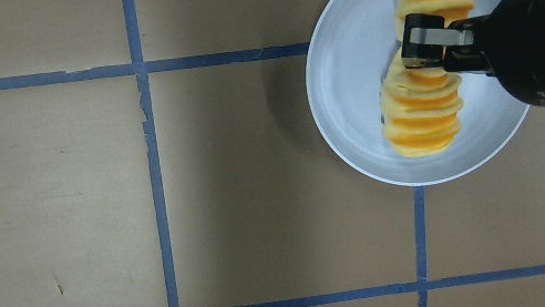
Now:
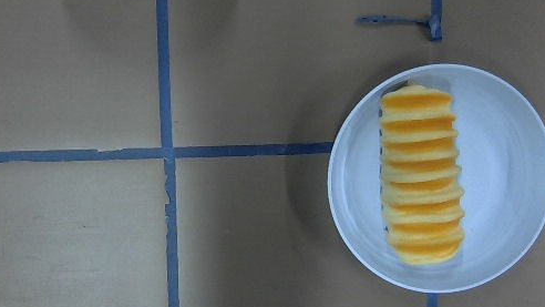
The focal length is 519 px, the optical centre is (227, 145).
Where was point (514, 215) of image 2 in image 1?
[499, 102]
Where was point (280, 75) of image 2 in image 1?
out of view
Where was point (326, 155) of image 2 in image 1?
[302, 57]
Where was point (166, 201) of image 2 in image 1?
[143, 118]
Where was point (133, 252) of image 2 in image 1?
[115, 173]
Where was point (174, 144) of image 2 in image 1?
[145, 59]
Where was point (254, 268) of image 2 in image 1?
[239, 178]
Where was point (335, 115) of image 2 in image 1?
[310, 13]
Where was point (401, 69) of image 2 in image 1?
out of view
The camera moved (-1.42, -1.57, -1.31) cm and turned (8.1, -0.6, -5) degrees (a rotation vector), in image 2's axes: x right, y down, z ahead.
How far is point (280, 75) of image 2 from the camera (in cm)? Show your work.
Match in image 1: out of view, so can't triangulate
Estimated depth ~ 45.8 cm
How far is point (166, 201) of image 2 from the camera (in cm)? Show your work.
Match in image 1: (143, 118)
Lens distortion: small
Corrected for the turn = (143, 118) rotated by (-8.1, 0.6, 5) degrees = (148, 184)
Parallax in x = 148 - 166 = -18 px
Pixels from centre = 148 - 227 = -79 px
Depth = (focal length * move right - pixels from centre * move ahead) / parallax = (519 * (-1.42) - (-79) * (-1.31)) / (-18) = (-736.98 - 103.49) / (-18) = -840.47 / (-18) = 46.7 cm
